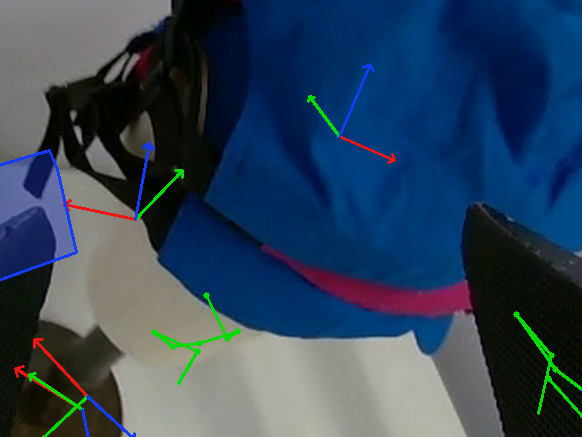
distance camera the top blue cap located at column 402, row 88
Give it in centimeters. 24.6
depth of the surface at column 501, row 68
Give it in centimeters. 25.0
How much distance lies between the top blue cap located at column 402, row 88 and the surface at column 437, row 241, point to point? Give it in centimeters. 5.8
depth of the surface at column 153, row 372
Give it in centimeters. 67.1
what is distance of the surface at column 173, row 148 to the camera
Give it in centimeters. 26.8
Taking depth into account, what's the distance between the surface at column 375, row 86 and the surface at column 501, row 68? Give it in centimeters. 4.7
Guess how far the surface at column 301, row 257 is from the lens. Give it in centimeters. 26.4
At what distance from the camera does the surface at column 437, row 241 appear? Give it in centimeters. 26.3
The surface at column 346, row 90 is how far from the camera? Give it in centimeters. 23.8
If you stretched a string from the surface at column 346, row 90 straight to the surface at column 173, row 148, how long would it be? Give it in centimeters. 7.2
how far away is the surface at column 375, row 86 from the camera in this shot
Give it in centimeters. 24.1
